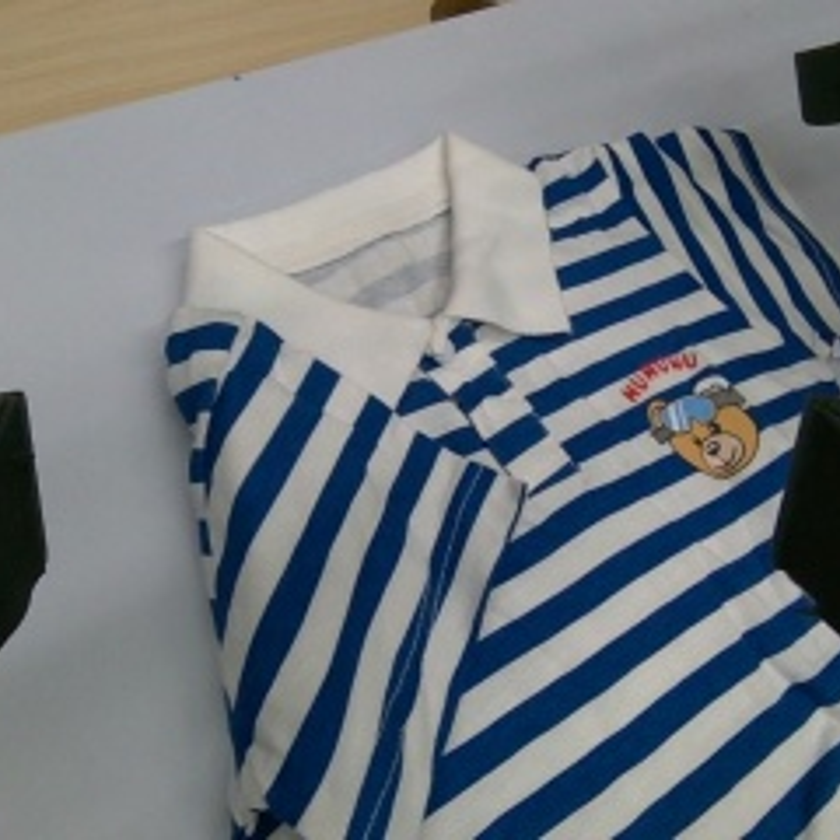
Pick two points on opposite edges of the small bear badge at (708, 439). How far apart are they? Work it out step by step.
Physical size ≈ 2.9 cm
Opposite edges: (693, 397), (721, 476)
Size in the image = sqrt((721 - 693)^2 + (476 - 397)^2) = 84 px
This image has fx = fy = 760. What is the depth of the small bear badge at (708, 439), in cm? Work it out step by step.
Depth = focal length * physical size / size in the image = 760 * 2.9 / 84 = 26.2 cm
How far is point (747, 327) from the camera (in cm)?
28.4
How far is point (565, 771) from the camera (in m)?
0.197
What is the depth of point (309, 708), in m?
0.166
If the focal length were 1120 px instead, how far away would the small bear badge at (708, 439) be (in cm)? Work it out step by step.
Depth = focal length * physical size / size in the image = 1120 * 2.9 / 84 = 38.7 cm
